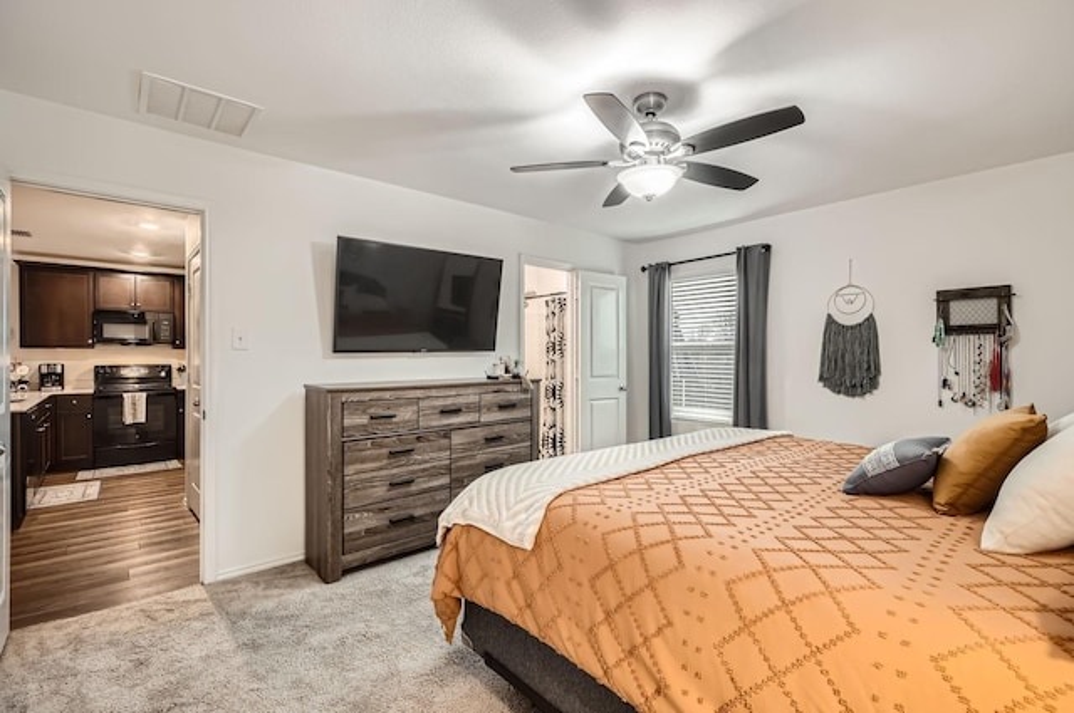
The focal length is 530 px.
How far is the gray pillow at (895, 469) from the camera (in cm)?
182.5
